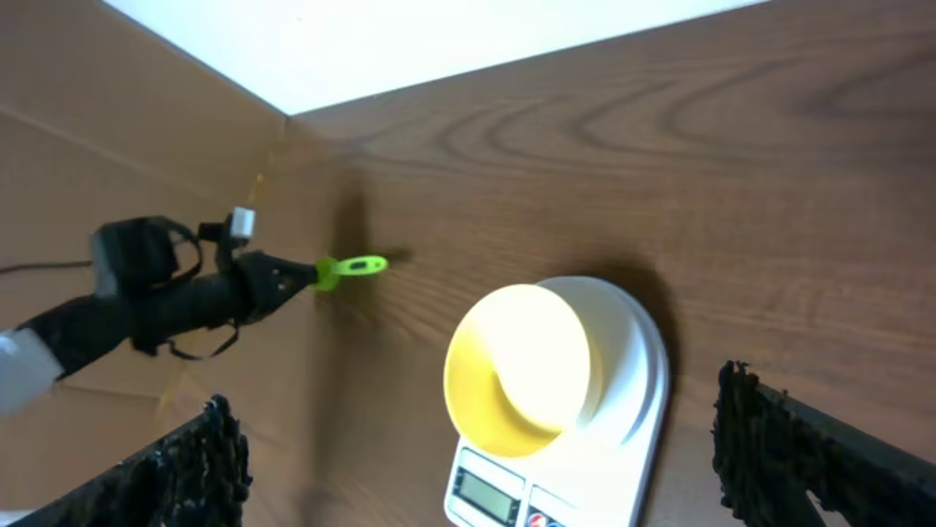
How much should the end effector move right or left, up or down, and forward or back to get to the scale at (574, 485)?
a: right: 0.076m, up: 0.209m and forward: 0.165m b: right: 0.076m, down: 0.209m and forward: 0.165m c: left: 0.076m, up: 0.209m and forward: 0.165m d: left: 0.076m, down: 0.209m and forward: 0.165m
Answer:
b
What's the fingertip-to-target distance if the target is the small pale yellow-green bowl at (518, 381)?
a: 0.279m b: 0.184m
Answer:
a
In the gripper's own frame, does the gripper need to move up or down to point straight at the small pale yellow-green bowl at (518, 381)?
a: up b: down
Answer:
b
